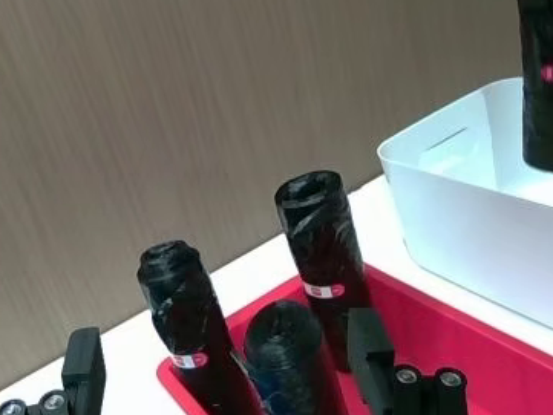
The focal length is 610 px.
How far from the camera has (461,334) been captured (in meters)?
0.408

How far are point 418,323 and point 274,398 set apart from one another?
0.620 ft

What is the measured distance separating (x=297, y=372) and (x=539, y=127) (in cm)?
27.5

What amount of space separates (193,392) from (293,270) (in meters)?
0.252

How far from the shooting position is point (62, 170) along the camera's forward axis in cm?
53.3

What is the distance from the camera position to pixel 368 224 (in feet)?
2.182

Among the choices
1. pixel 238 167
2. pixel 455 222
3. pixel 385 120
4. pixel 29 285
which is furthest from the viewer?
pixel 385 120

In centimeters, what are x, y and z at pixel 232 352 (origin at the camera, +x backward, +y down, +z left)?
(-40.5, 9.4, 3.0)

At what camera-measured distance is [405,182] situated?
51.7cm

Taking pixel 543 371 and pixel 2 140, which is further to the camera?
pixel 2 140

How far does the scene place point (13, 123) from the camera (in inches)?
19.62

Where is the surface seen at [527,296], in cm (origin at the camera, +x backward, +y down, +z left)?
(-47.5, 6.3, -18.2)

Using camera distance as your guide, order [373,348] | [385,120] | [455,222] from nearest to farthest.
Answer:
[373,348], [455,222], [385,120]

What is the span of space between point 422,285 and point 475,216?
0.110 meters

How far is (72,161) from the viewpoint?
53.7 cm

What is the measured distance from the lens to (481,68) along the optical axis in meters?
0.811

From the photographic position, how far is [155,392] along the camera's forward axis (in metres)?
0.513

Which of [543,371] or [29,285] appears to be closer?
[543,371]

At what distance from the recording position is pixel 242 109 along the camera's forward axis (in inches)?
24.61

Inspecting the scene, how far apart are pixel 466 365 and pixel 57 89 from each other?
0.387 meters

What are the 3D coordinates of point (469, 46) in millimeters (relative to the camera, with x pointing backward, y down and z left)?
(-790, -207, -246)

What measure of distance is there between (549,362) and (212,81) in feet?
1.248

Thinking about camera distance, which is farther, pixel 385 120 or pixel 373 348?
pixel 385 120
